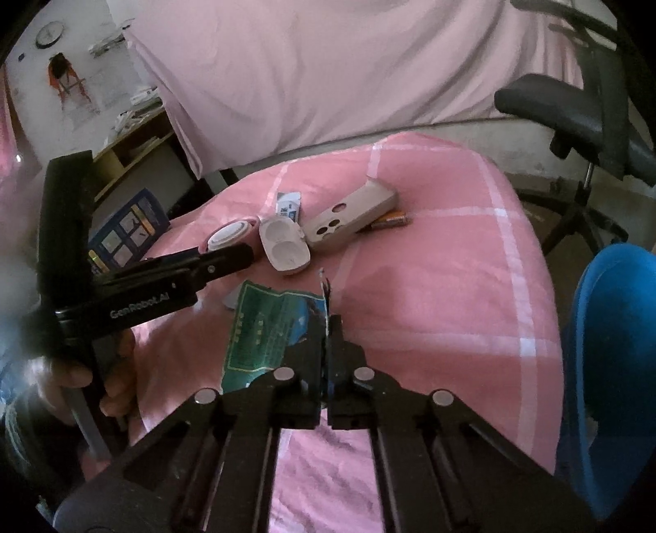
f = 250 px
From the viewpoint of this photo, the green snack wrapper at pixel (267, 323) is 5 inches away.
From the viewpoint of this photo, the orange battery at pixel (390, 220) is 6 inches away.
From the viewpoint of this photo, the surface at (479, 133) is 30 inches away.
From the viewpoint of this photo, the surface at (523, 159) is 30 inches away.
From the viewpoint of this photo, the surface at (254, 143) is 42 inches away.
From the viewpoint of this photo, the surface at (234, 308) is 6 inches away.
